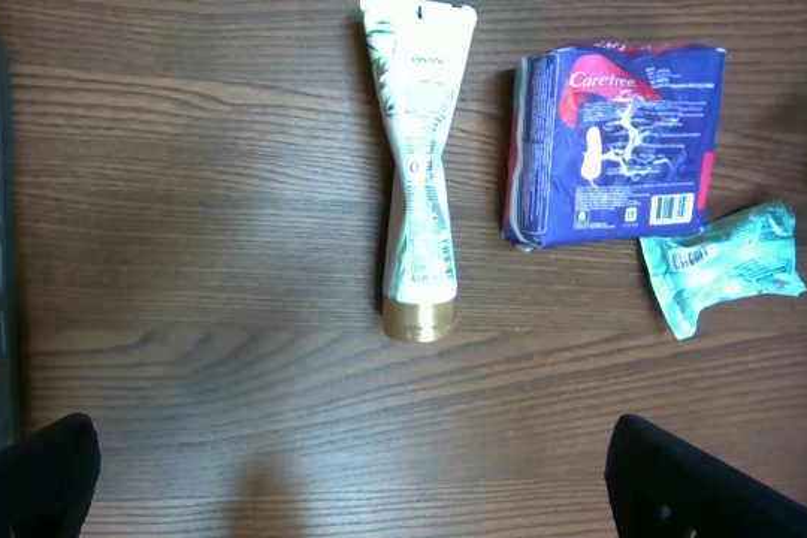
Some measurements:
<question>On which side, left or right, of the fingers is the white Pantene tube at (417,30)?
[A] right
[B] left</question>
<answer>[A] right</answer>
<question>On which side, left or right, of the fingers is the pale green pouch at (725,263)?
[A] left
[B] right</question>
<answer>[B] right</answer>
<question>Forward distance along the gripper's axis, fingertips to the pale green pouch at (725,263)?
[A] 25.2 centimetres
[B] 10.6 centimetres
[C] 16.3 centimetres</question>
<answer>[A] 25.2 centimetres</answer>
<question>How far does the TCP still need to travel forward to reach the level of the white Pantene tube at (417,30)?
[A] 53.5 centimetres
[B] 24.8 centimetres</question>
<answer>[B] 24.8 centimetres</answer>
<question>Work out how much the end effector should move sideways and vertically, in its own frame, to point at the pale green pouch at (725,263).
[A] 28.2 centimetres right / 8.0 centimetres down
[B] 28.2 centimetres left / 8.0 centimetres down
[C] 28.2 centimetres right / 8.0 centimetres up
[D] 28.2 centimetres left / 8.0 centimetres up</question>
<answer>[A] 28.2 centimetres right / 8.0 centimetres down</answer>
